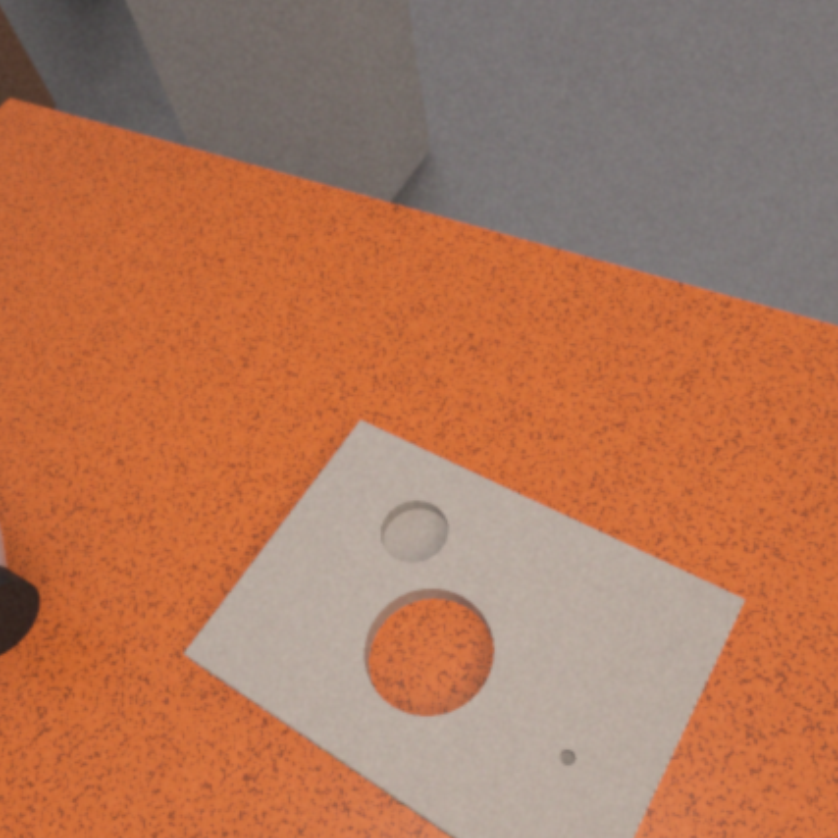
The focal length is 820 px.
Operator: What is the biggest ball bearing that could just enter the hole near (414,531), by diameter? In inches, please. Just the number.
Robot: 1.0
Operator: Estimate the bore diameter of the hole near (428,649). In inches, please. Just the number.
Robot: 1.7
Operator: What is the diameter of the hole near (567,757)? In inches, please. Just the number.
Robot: 0.2
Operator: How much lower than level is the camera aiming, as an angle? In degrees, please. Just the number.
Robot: 55
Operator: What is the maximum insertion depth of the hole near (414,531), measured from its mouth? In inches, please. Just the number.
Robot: 0.3
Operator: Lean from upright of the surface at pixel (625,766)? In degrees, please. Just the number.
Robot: 90
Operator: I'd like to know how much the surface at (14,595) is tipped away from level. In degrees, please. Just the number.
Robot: 90
